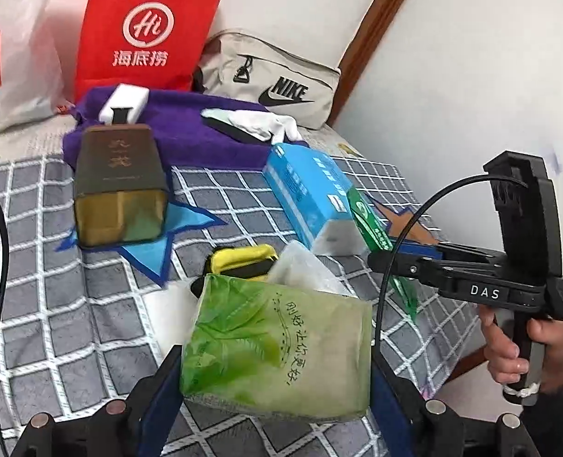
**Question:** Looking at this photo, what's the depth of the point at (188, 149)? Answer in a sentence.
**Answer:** Seen from the camera, the point at (188, 149) lies at a depth of 12.9 inches.

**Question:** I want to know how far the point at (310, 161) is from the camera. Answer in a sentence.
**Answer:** The point at (310, 161) sits 14.1 inches from the camera.

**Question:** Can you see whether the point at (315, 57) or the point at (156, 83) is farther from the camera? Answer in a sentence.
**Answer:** Of the point at (315, 57) and the point at (156, 83), the one sitting further away is the point at (315, 57).

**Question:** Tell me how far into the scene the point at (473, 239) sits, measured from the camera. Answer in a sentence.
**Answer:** The distance between the lens and the point at (473, 239) is 23.9 inches.

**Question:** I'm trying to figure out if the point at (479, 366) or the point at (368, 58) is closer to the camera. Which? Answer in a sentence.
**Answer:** Measured from the camera, the closer of the point at (479, 366) and the point at (368, 58) is the point at (479, 366).

